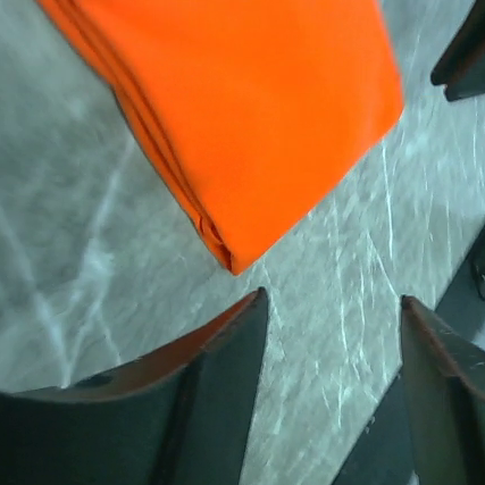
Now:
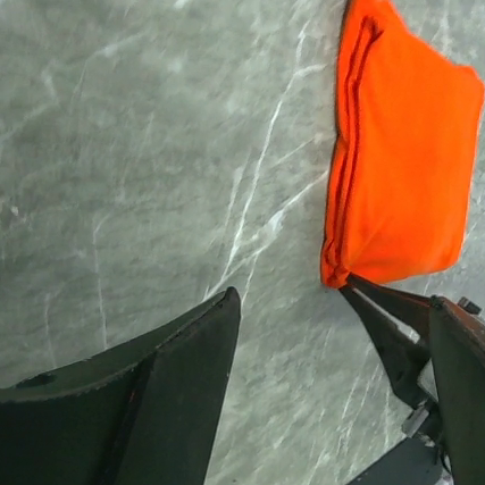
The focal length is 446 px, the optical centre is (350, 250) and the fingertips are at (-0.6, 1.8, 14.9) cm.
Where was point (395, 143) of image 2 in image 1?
[208, 35]
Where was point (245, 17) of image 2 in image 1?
out of view
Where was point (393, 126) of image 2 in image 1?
[188, 12]
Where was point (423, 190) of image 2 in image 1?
[296, 66]
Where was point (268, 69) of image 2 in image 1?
out of view
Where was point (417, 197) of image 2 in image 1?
[291, 82]
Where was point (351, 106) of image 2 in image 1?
[87, 32]
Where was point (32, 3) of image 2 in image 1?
out of view
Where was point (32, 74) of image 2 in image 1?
out of view
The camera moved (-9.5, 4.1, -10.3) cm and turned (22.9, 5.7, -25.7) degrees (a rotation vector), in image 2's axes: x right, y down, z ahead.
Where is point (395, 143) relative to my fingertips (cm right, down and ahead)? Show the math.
Same point in image 1: (208, 35)
Lens distortion: small
Without the rotation = (208, 35) rotated by (-22.9, -5.7, 25.7) degrees = (240, 176)
Disparity in x = 240 - 395 = -155 px
Pixels from centre = 240 - 350 = -110 px
Depth = (focal length × move right - pixels from centre × move ahead) / disparity = (446 × (-9.5) - (-110) × (-10.3)) / (-155) = (-4237 - 1133) / (-155) = -5370 / (-155) = 34.6 cm
Right of the camera = (x - centre x) × depth / focal length = (395 - 350) × 34.6 / 446 = 3.5 cm
Down from the camera = (y - centre y) × depth / focal length = (143 - 250) × 34.6 / 446 = -8.3 cm
From the fingertips = (right, down, depth) - fingertips = (3.5, -8.3, 34.6) - (-0.6, 1.8, 14.9) = (4.1, -10.1, 19.7) cm
Is that point where the fingertips would close? no
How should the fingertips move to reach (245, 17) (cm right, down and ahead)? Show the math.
Same point in image 1: out of view, so can't triangulate
Depth ≈ 23.7 cm
Right of the camera = (x - centre x) × depth / focal length = (245 - 350) × 23.7 / 446 = -5.6 cm
Down from the camera = (y - centre y) × depth / focal length = (17 - 250) × 23.7 / 446 = -12.4 cm
From the fingertips = (right, down, depth) - fingertips = (-5.6, -12.4, 23.7) - (-0.6, 1.8, 14.9) = (-5.0, -14.2, 8.8) cm
Is that point where the fingertips would close? no
